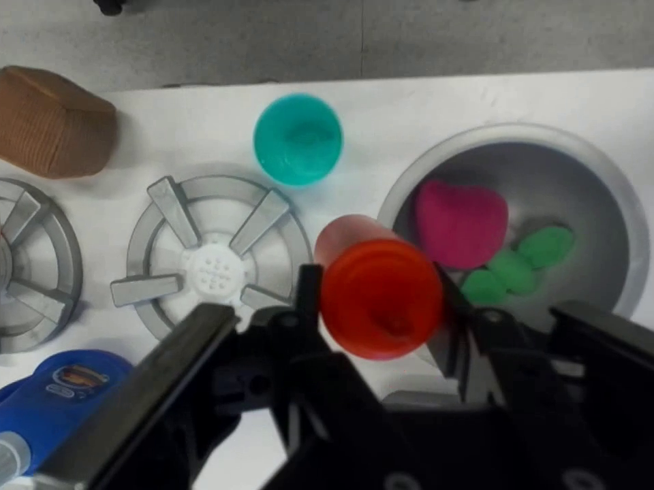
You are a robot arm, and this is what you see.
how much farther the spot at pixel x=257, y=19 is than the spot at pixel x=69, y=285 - 42.5 cm.
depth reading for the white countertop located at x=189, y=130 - 33.7 cm.
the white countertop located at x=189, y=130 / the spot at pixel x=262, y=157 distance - 9.2 cm.
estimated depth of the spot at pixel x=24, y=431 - 26.7 cm.
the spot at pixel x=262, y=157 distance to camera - 27.4 cm.
